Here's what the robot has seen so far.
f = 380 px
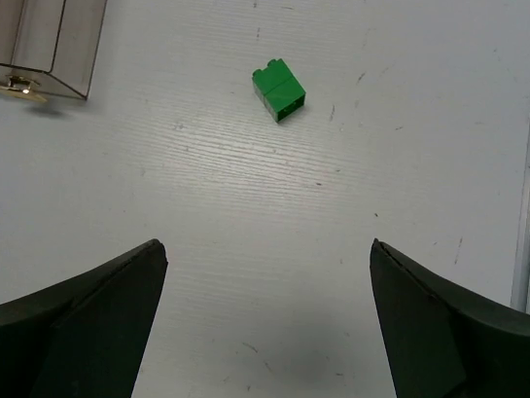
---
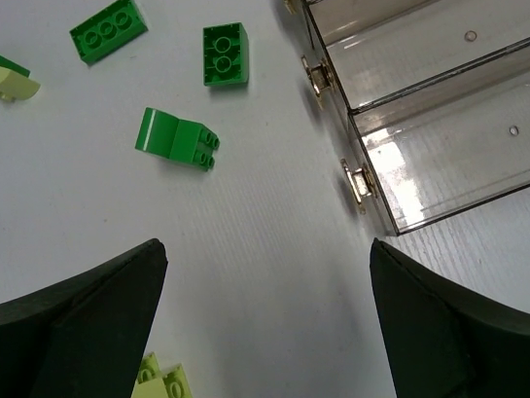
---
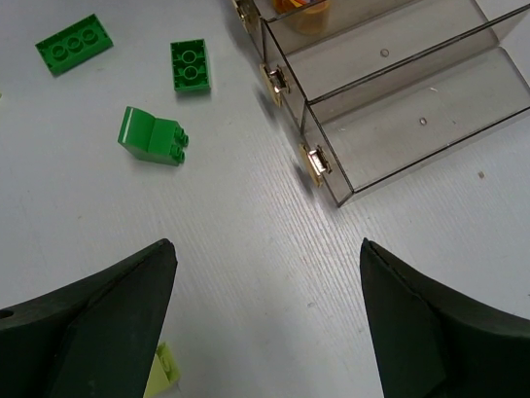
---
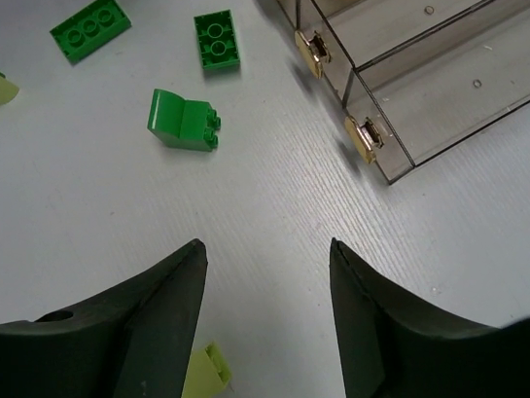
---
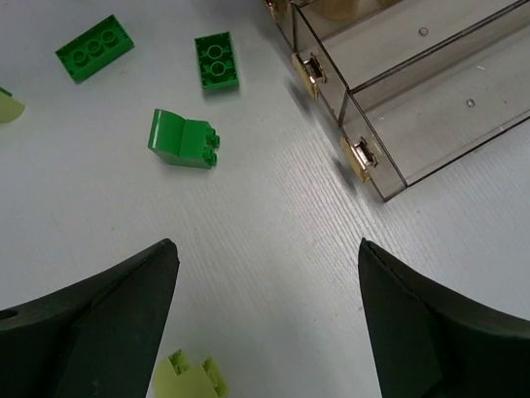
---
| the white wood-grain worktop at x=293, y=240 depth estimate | 316 mm |
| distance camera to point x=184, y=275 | 319 mm |
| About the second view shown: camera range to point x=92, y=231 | 332 mm |
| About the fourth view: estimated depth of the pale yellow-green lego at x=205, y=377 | 265 mm |
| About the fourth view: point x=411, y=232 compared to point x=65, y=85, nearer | point x=411, y=232 |
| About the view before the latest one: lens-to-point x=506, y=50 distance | 320 mm |
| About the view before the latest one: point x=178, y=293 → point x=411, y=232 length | 239 mm |
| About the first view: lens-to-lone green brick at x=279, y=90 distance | 330 mm |
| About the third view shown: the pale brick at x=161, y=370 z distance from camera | 287 mm |
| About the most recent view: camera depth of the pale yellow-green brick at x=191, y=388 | 270 mm |
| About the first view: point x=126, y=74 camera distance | 372 mm |
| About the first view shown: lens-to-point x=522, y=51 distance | 355 mm |
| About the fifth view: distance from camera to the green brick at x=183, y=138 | 308 mm |
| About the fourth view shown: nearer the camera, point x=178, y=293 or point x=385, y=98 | point x=178, y=293 |
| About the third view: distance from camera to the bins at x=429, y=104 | 359 mm |
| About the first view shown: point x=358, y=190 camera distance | 352 mm |
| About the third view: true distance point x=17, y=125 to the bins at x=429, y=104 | 392 mm |
